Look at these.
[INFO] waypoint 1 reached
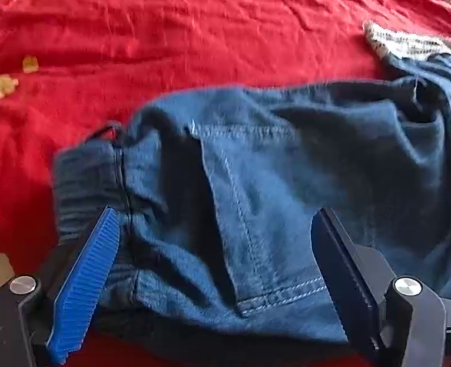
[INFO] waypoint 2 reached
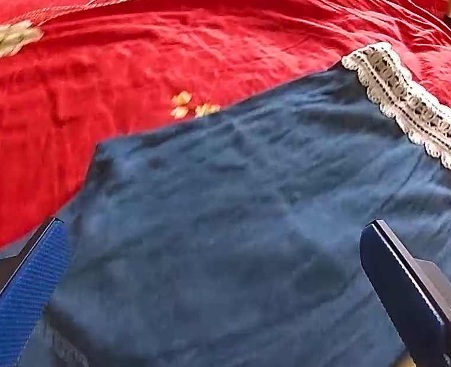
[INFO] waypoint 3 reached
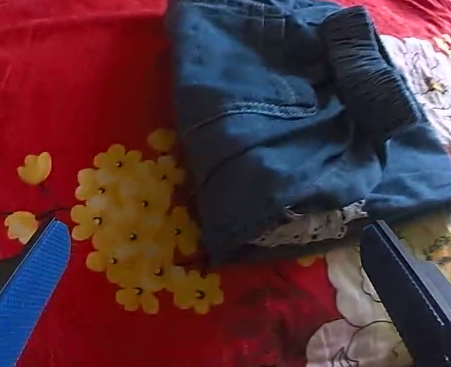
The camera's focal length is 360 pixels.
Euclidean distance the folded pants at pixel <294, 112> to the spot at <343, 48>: 6.6 cm.
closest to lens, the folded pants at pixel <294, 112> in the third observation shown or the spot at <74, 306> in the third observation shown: The spot at <74, 306> in the third observation shown.
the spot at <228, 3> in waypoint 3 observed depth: 20.7 cm.
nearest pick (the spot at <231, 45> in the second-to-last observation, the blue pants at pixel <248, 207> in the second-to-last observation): The blue pants at pixel <248, 207> in the second-to-last observation.
